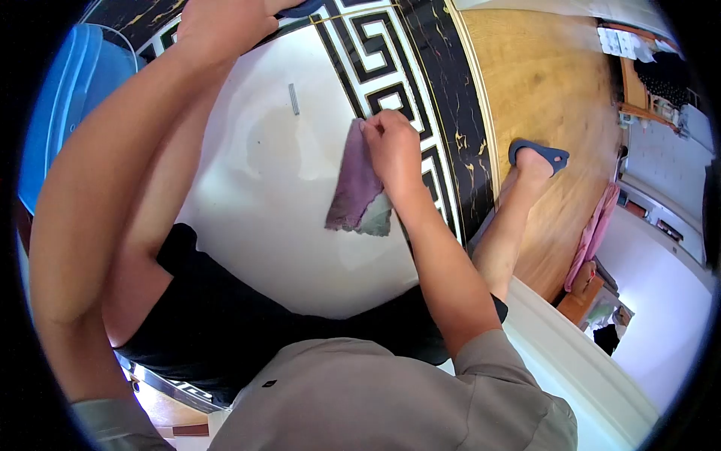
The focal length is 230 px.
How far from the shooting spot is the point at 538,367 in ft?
1.26

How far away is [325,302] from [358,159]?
0.28 meters

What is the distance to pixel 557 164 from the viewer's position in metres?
0.49

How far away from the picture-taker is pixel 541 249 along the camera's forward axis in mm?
930

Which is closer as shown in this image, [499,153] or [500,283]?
[500,283]

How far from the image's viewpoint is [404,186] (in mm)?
294

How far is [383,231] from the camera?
43.7 cm

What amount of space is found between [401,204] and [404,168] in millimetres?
46

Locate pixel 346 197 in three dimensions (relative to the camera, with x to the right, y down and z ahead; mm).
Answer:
(-38, -34, 375)

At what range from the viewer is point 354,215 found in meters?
0.39

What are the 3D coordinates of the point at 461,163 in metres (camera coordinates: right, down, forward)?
(0.195, -0.117, 0.456)

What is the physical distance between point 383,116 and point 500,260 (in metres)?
0.41

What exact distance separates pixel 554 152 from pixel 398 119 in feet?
1.80

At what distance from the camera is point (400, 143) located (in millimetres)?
284

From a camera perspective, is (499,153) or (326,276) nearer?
(326,276)

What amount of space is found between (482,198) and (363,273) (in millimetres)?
345

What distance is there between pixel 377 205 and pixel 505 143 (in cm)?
40.0

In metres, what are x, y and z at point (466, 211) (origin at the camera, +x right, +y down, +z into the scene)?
(0.235, -0.018, 0.525)

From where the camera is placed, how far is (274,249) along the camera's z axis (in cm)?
36.6

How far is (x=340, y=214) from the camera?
0.38m
